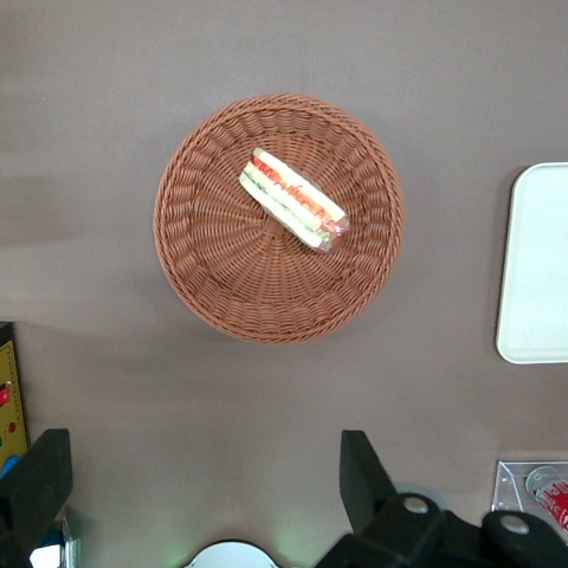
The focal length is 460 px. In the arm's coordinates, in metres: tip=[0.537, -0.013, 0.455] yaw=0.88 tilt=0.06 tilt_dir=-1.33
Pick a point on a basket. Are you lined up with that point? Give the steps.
Basket: at (238, 269)
Going straight down, the gripper lands at: (243, 258)
Error right in the picture ~ -0.007 m
Error up in the picture ~ -0.014 m
Picture right, in the arm's axes = (cos(yaw), sin(yaw)) = (cos(0.88), sin(0.88)) = (0.637, 0.771)
Picture up, in the arm's axes = (-sin(yaw), cos(yaw)) = (-0.771, 0.637)
Move = error right * picture right + error up * picture up = -0.007 * (0.637, 0.771) + (-0.014) * (-0.771, 0.637) = (0.006, -0.014) m
Target = tip + move = (0.537, -0.013) + (0.006, -0.014) = (0.543, -0.027) m
Length of the move = sqrt(0.006**2 + (-0.014)**2) = 0.015 m
Lined up (within 0.02 m)? 0.015 < 0.02, so yes
